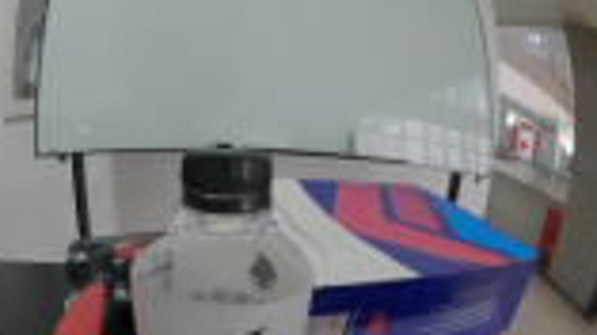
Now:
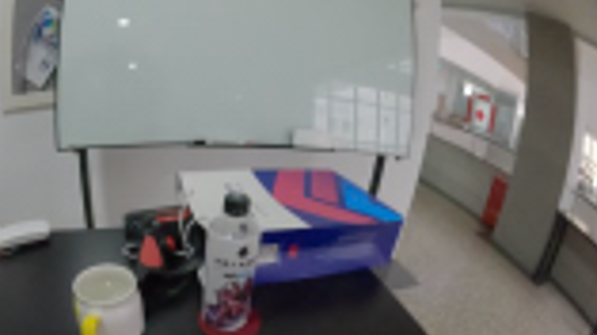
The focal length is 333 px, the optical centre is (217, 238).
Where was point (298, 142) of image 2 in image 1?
[361, 151]
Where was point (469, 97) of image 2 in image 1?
[513, 126]
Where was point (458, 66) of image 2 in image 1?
[501, 93]
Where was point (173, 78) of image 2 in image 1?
[186, 60]
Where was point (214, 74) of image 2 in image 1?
[243, 55]
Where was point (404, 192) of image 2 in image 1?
hidden
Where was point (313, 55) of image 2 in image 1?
[372, 37]
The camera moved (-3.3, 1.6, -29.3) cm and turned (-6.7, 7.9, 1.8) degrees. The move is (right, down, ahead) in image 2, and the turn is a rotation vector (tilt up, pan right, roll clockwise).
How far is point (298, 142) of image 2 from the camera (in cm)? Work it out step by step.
Same point in image 1: (361, 151)
Lens distortion: too large to triangulate
Depth by eye ~ 96.1 cm
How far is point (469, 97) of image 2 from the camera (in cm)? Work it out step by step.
Same point in image 1: (513, 126)
Lens distortion: too large to triangulate
Depth by eye ~ 334.6 cm
